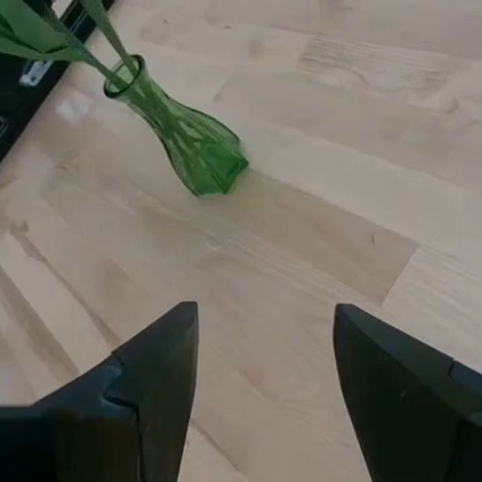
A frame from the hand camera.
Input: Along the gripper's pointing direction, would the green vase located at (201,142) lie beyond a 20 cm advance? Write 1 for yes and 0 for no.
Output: 1
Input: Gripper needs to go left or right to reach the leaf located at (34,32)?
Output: left
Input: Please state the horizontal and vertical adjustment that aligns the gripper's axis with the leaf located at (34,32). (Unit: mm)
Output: left 126 mm, then up 83 mm
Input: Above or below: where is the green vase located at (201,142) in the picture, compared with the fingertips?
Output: above
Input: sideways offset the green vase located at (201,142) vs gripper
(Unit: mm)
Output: left 31 mm
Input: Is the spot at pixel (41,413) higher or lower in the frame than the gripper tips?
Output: lower
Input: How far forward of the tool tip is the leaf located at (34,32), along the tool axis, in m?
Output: 0.186 m
